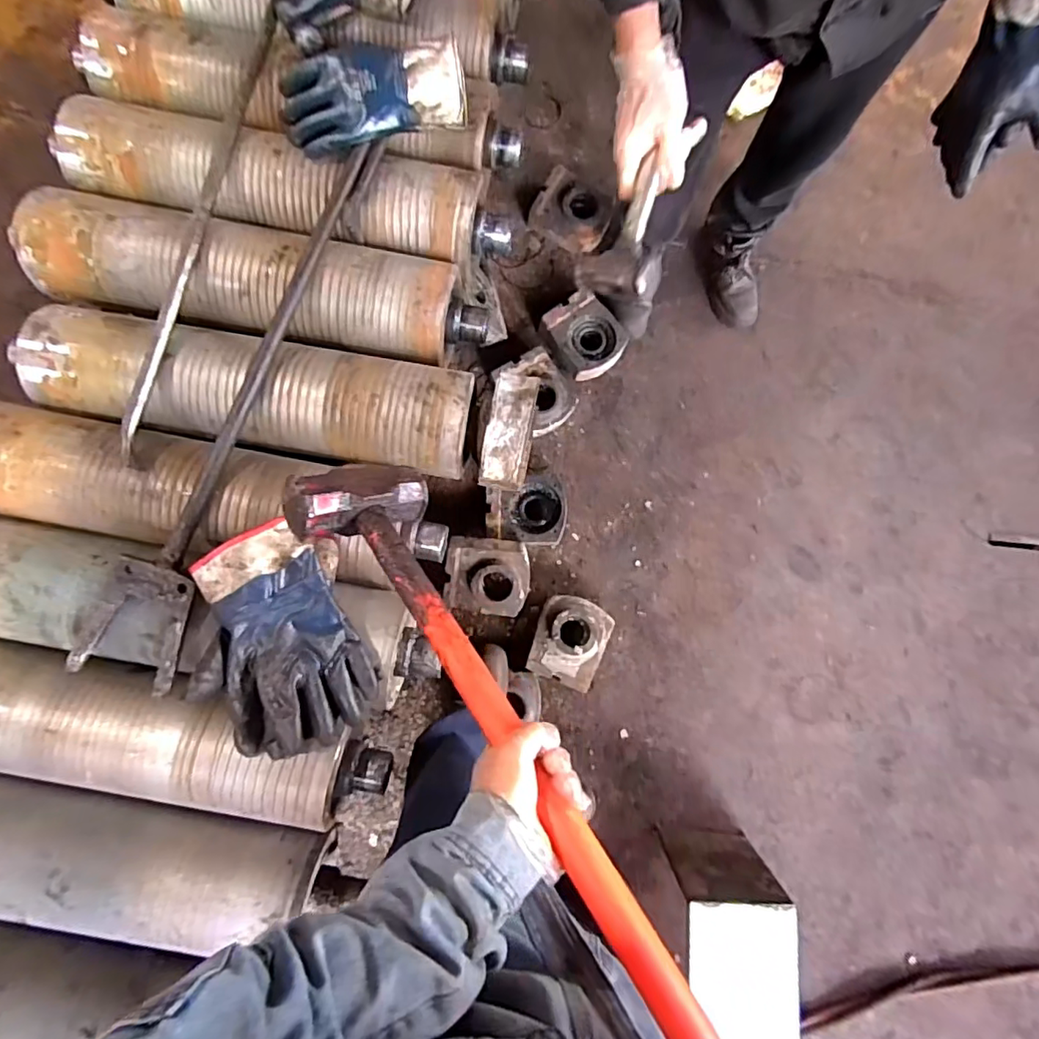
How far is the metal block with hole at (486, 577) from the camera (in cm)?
119.5
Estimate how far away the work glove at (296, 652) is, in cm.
65.8
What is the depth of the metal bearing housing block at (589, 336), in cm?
130.0
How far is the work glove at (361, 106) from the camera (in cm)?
76.1
